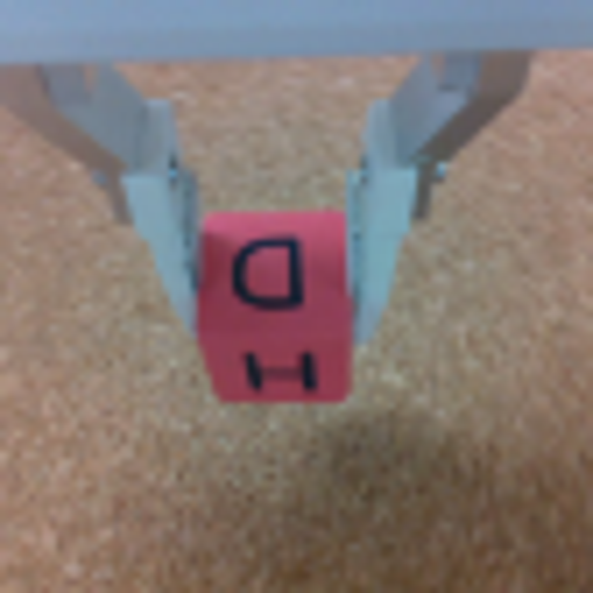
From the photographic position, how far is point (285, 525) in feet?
0.768

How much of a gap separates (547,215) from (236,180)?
12.6 centimetres

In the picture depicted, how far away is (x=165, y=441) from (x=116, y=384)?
3.0 cm

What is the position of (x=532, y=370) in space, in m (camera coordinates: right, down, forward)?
(0.078, 0.025, 0.254)

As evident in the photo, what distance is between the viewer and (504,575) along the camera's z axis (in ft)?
0.719

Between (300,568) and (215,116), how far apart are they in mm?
201

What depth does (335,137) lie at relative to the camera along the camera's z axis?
1.055 ft

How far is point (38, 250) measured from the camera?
30.5cm

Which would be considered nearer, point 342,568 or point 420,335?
point 342,568

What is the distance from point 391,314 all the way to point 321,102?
116mm

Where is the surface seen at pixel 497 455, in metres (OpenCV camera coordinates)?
(0.062, 0.051, 0.239)

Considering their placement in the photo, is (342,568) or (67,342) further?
(67,342)

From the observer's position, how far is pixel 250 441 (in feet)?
0.822

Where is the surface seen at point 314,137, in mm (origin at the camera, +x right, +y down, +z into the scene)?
(5, -70, 323)

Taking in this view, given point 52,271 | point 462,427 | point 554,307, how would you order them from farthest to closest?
1. point 52,271
2. point 554,307
3. point 462,427

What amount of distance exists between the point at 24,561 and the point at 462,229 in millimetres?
192

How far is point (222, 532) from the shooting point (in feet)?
0.769

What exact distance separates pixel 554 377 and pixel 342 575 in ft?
0.315

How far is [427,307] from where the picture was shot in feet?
0.891

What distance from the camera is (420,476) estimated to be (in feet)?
0.781

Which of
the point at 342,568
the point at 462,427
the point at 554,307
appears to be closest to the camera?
the point at 342,568

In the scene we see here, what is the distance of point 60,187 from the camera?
1.057 ft

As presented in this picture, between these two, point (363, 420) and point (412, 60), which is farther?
point (412, 60)
